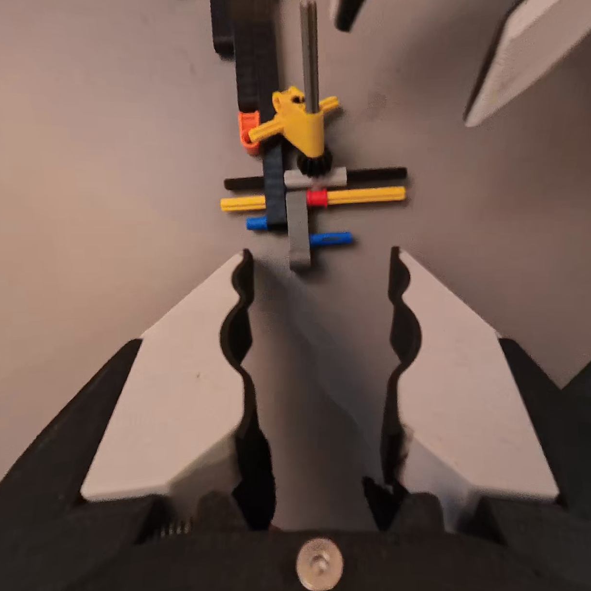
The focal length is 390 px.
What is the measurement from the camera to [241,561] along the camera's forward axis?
0.164ft

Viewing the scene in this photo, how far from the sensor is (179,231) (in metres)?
0.16

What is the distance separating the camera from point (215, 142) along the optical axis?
0.16 metres

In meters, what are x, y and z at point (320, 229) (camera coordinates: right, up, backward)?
(0.011, 0.027, -0.157)

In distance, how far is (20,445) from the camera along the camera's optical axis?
16.2 cm

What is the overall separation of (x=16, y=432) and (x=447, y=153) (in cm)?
20.5

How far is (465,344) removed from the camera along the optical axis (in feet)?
0.29

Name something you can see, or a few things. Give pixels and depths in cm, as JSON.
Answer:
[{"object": "grey bench", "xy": [9, 181], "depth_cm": 16.2}, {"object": "yellow connector", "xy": [300, 126], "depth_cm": 13.4}, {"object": "yellow axle", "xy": [365, 195], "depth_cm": 14.9}, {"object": "grey axle", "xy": [309, 56], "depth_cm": 12.3}, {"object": "lego assembly", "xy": [300, 181], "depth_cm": 15.0}]

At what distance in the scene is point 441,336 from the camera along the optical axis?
0.09 meters

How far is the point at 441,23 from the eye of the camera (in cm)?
15.5

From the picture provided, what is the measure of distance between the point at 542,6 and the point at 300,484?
0.17 m

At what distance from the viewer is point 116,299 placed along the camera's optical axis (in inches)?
6.31

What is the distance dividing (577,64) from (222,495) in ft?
0.66

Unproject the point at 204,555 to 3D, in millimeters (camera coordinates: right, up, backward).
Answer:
(-11, -33, -51)
